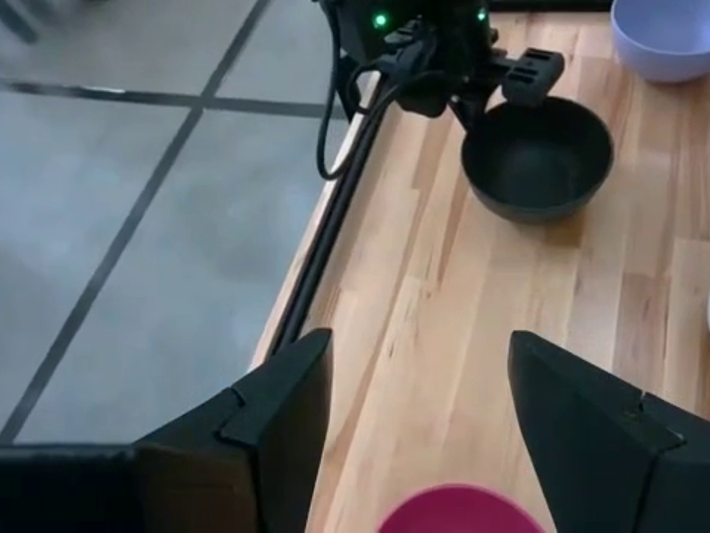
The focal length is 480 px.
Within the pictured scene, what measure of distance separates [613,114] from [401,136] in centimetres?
25.7

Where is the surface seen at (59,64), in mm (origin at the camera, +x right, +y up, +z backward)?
(-1666, 1143, -2815)

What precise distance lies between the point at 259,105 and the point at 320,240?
1809mm

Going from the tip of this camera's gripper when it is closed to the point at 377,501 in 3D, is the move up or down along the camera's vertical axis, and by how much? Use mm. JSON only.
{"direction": "down", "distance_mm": 193}

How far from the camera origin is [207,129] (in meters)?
2.217

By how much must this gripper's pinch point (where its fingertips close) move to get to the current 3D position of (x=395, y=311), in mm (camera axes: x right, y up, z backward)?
(27, -28, -404)

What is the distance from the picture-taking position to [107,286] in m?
1.953

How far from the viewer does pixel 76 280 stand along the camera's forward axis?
6.601ft

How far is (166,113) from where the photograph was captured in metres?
2.353

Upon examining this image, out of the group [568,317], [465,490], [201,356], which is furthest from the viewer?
[201,356]

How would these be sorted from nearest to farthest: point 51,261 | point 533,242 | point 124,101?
1. point 533,242
2. point 51,261
3. point 124,101

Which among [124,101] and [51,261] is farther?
[124,101]

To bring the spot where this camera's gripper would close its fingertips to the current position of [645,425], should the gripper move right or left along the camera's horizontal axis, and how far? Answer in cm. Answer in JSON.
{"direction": "right", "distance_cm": 2.2}

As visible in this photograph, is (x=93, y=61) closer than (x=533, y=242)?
No

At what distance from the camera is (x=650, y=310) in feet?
1.434

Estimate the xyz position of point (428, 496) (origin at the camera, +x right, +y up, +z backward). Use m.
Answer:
(0.055, -0.173, -0.355)

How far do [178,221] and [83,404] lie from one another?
29.96 inches

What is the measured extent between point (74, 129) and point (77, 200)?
1.624ft

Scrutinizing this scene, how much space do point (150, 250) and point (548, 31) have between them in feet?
5.691

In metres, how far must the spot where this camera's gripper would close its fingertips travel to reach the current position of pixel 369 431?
0.381

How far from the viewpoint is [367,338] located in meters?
0.508

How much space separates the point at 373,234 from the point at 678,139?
0.359m

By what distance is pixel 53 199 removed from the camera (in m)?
2.290

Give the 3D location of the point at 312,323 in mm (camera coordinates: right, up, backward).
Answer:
(-46, -63, -534)

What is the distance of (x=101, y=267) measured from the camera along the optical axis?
200.7cm

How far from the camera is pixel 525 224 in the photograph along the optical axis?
1.694 ft

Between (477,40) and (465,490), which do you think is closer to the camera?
(465,490)
